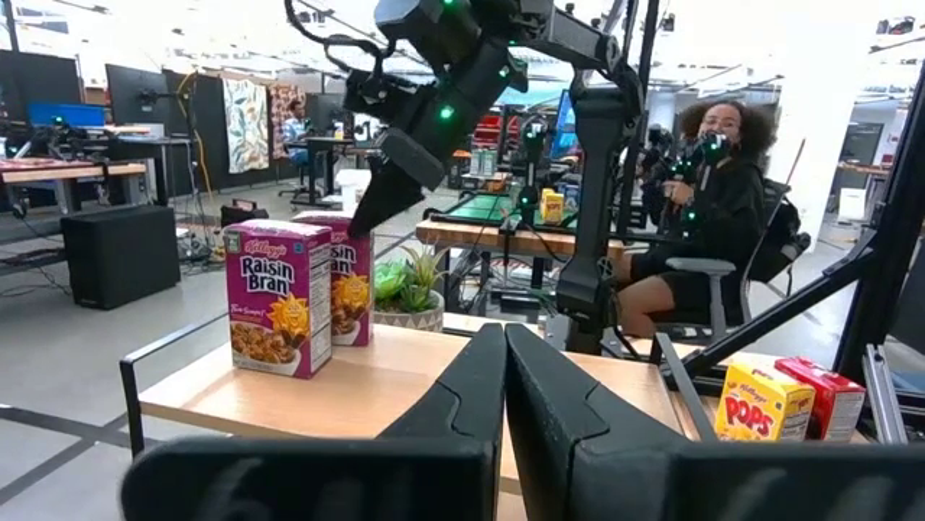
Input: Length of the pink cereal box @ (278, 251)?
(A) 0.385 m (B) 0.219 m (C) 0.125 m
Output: (C)
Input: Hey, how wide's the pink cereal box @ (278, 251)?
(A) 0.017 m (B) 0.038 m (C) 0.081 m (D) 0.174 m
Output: (C)
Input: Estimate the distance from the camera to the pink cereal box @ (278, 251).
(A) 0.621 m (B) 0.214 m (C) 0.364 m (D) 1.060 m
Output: (C)
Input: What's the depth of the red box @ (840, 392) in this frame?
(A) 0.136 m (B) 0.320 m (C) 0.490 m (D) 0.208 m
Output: (C)
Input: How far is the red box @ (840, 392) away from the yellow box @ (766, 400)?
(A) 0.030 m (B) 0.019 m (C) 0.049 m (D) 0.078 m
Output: (D)
